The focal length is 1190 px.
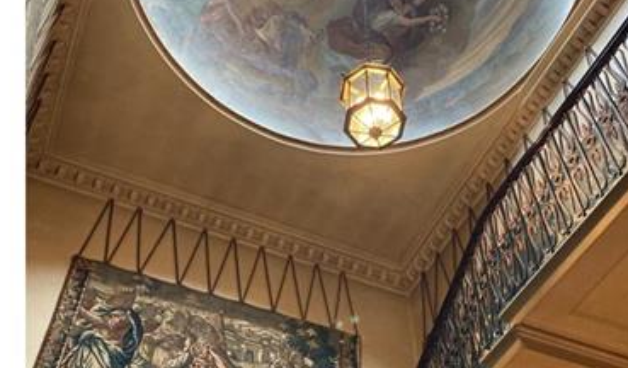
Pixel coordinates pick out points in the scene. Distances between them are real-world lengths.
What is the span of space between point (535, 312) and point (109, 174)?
6646 mm

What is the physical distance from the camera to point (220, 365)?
12.7 meters

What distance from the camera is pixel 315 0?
14332 mm

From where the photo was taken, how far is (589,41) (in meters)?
12.6

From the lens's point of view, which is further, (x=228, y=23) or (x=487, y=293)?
(x=228, y=23)

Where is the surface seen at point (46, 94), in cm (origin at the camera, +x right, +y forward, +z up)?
(-279, 1261, 93)

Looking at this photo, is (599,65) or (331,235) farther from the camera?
(331,235)

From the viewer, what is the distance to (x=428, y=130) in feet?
45.7

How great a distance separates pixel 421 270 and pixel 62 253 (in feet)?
14.5

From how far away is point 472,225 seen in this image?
45.1ft

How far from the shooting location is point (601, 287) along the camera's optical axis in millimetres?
8027

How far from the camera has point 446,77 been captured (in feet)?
46.3

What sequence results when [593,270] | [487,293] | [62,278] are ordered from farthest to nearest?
[62,278], [487,293], [593,270]

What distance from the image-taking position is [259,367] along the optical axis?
42.3 feet

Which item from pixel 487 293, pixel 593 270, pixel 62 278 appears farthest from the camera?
pixel 62 278

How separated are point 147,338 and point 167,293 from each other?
2.24 feet

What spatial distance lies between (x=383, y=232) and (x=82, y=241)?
3.73 metres

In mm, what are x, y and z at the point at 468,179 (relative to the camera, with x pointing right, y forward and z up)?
(1834, 14009, 50)

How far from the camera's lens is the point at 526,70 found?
13.2m

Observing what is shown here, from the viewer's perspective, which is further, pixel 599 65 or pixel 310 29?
pixel 310 29

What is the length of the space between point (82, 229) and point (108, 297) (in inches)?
36.7

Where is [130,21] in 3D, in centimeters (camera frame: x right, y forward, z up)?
(-192, 1264, 170)

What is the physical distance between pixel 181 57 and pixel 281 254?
2.65 meters
